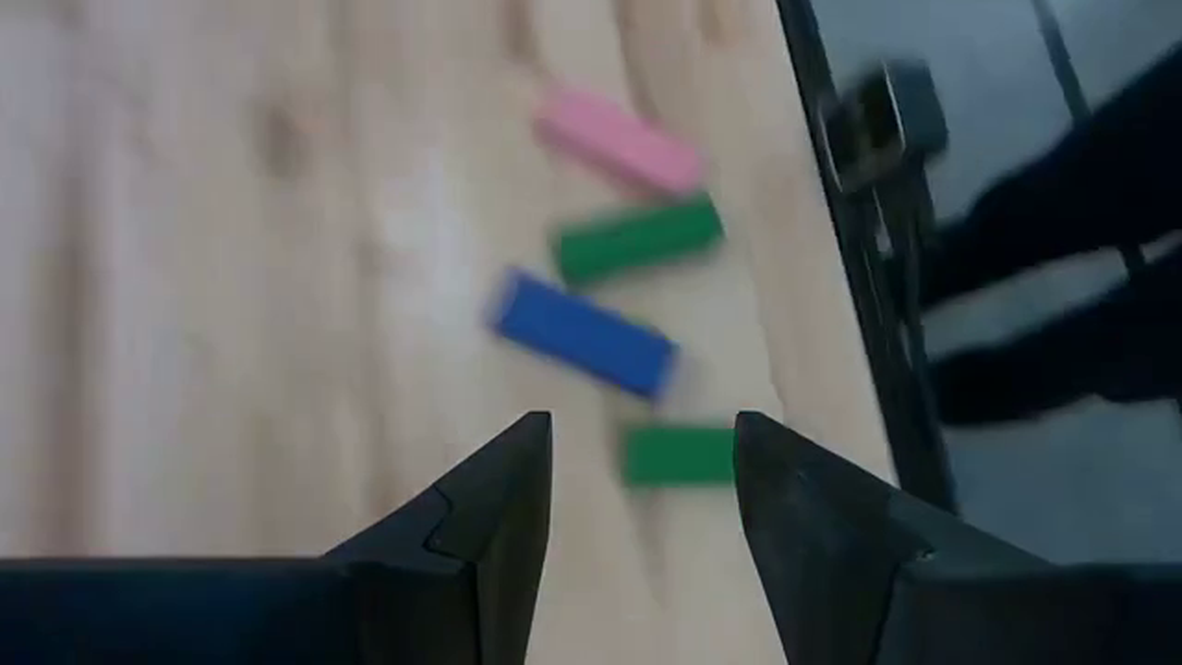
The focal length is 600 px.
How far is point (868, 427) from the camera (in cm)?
28.1
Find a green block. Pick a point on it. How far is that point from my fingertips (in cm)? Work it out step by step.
Where the fingertips would meet: at (650, 442), depth ≈ 11.0 cm
Green block: at (634, 239), depth ≈ 26.0 cm
Forward = object depth − fingertip depth = 26.0 − 11.0 = 15.0 cm
Right of the fingertips ≈ 0.7 cm
Down from the fingertips ≈ -6.2 cm
Distance = √(forward² + right² + down²) = √(15.0² + 0.7² + (-6.2)²) = 16.2 cm
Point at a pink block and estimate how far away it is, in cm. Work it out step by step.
Pixel: (584, 122)
Opposite edges: (544, 103), (701, 182)
Size in the image = √((701 − 544)² + (182 − 103)²) = 176 px
Physical size ≈ 7.9 cm
Distance = focal length × physical size / size in the image = 600 × 7.9 / 176 = 26.9 cm
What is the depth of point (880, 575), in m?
0.06
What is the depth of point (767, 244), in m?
0.29
